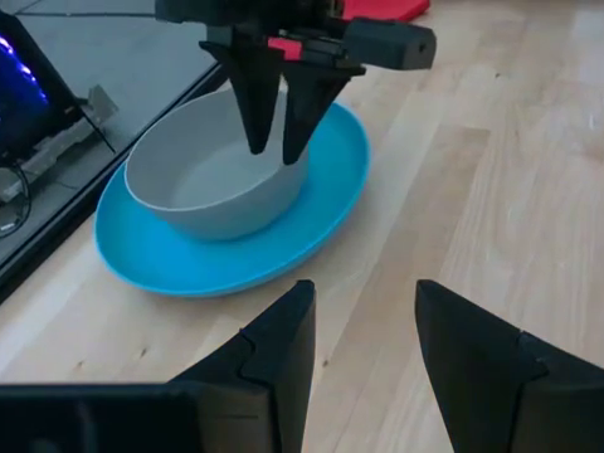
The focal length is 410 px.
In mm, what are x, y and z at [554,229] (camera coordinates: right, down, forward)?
(187, 2, 288)

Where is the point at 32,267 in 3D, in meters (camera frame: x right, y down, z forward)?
(-0.252, 0.039, 0.397)

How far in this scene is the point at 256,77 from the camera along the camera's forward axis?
0.888 ft

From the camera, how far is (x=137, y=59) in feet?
9.645

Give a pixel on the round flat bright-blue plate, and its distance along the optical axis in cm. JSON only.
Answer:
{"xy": [317, 208], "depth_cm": 35.4}

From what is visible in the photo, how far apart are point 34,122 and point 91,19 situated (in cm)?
219.9

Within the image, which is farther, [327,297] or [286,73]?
[327,297]

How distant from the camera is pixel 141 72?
109.78 inches

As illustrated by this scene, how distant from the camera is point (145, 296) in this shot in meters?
0.348

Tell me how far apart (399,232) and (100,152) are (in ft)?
7.460

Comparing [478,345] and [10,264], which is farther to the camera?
[10,264]

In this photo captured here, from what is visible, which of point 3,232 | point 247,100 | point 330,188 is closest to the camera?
point 247,100

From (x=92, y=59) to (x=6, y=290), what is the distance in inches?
131.26

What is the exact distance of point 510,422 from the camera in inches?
2.33

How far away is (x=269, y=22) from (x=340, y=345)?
209 millimetres

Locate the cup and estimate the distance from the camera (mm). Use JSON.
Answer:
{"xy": [213, 178], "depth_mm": 417}

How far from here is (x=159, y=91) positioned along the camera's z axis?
8.279 ft

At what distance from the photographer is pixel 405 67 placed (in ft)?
0.656

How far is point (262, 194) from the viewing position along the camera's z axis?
30.5cm
